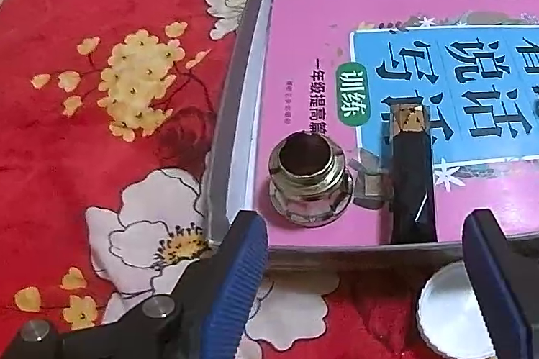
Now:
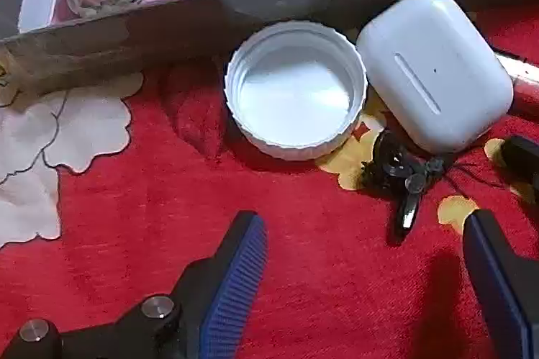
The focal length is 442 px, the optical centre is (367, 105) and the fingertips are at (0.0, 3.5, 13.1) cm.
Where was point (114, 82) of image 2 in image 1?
[313, 279]
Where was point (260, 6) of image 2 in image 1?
[451, 252]
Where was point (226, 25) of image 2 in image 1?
[425, 264]
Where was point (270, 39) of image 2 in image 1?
[452, 270]
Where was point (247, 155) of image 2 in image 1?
[424, 355]
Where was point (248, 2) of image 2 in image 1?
[445, 253]
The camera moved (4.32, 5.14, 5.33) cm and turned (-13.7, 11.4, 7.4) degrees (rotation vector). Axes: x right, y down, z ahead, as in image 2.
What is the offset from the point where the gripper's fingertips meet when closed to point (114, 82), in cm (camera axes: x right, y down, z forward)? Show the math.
Same point in image 1: (313, 279)
Lens distortion: too large to triangulate
Depth by eye ~ 15.8 cm
Right of the camera ~ -10.3 cm
Down from the camera ~ -0.9 cm
From the fingertips = (right, down, depth) - fingertips = (-10.3, -0.9, 15.8) - (0.0, 3.5, 13.1) = (-10.3, -4.4, 2.7) cm
Between the fingers? no
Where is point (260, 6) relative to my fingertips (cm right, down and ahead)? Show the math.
Same point in image 1: (451, 252)
Lens distortion: too large to triangulate
Depth by eye ~ 15.0 cm
Right of the camera ~ -3.8 cm
Down from the camera ~ -3.5 cm
From the fingertips = (right, down, depth) - fingertips = (-3.8, -3.5, 15.0) - (0.0, 3.5, 13.1) = (-3.8, -7.0, 1.9) cm
Between the fingers? no
